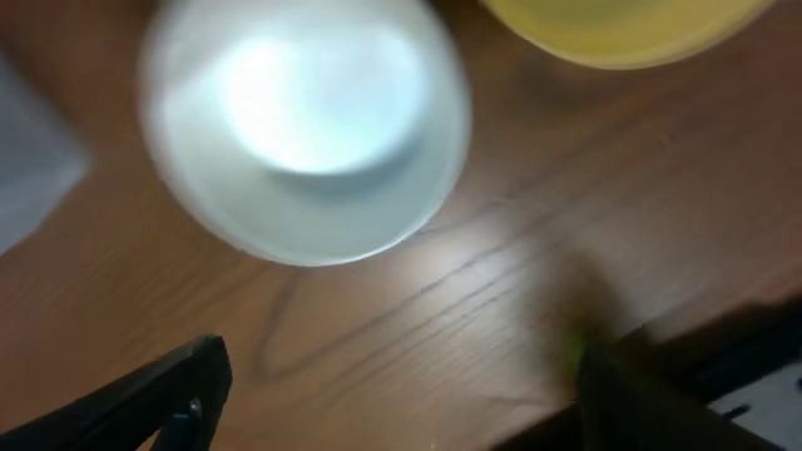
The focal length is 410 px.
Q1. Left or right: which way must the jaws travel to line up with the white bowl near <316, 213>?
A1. From what I can see, left.

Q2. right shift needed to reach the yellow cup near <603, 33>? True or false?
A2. true

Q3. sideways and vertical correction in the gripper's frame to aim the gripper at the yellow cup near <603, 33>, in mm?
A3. The gripper should go 90mm right and 74mm up.

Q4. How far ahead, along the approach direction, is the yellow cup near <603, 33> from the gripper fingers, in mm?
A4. Still 126mm.

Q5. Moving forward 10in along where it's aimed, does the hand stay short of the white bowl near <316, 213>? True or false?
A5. false

